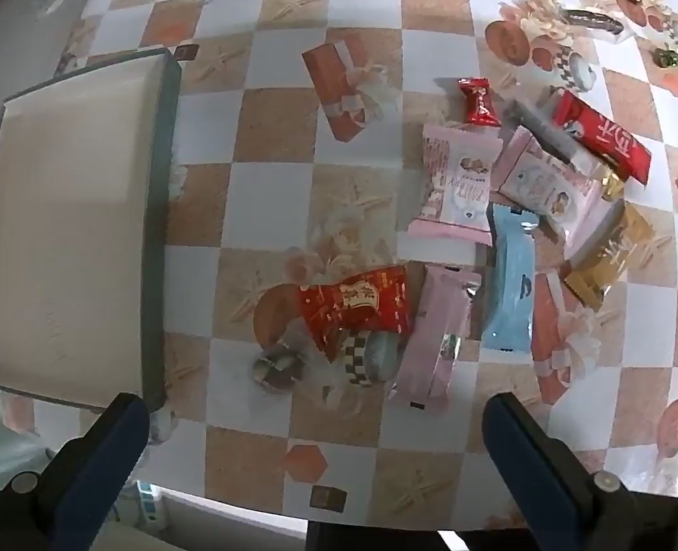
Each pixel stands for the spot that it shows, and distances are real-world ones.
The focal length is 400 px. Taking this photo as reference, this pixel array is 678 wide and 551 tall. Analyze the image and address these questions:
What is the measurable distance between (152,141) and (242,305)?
16.3cm

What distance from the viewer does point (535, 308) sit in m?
0.281

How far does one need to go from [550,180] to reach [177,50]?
1.203 ft

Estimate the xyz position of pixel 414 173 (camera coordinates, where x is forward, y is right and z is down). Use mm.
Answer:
(297, 59, -79)

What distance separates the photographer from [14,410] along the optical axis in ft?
1.033

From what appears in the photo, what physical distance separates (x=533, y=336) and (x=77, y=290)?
0.387 meters

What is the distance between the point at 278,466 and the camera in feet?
0.940

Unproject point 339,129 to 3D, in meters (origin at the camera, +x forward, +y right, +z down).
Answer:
(0.305, 0.001, -0.118)

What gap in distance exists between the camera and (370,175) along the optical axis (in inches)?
11.82

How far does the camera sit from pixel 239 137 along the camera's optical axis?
1.025 feet

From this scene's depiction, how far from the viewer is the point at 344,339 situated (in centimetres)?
29.1

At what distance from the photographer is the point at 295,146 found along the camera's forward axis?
307 millimetres

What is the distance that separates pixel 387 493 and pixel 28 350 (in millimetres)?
364

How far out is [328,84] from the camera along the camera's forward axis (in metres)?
0.310

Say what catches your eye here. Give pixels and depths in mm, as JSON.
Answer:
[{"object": "pink bar", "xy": [434, 335], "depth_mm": 286}]
